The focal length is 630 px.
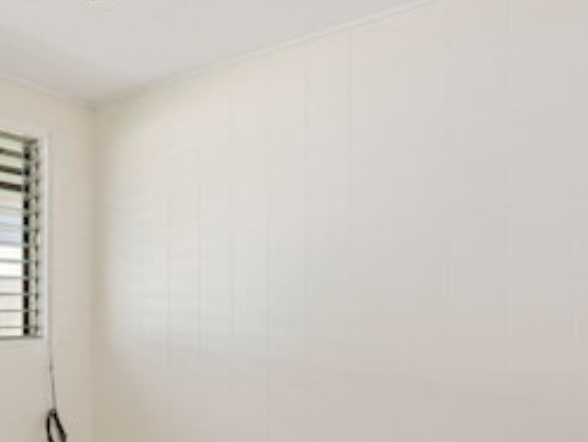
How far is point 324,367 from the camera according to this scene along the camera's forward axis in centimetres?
296

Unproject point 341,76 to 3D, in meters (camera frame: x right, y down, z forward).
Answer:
(0.17, -0.63, 3.07)

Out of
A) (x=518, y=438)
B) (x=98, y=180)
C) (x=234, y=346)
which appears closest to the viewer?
(x=518, y=438)

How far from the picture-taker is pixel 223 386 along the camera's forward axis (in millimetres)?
3213

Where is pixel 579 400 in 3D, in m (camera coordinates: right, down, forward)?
(0.99, 0.66, 2.46)

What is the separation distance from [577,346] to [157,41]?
2.17m

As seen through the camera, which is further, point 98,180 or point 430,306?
point 98,180

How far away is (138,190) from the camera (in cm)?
363

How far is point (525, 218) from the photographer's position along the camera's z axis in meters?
2.63

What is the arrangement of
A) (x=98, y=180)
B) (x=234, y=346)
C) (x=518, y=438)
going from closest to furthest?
(x=518, y=438)
(x=234, y=346)
(x=98, y=180)

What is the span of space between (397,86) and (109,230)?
181 cm

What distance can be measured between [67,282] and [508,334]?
7.71ft

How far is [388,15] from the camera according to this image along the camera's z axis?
9.78 feet

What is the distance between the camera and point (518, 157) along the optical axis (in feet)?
8.75

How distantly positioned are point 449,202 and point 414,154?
0.25 m

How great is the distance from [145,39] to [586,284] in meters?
2.09

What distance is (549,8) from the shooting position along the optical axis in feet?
8.85

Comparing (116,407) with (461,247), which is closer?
(461,247)

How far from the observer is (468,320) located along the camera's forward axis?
268cm

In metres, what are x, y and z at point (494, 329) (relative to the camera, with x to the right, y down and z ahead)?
(0.74, 0.44, 2.63)

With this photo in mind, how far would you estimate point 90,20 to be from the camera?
277 cm

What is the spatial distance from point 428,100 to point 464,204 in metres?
0.46
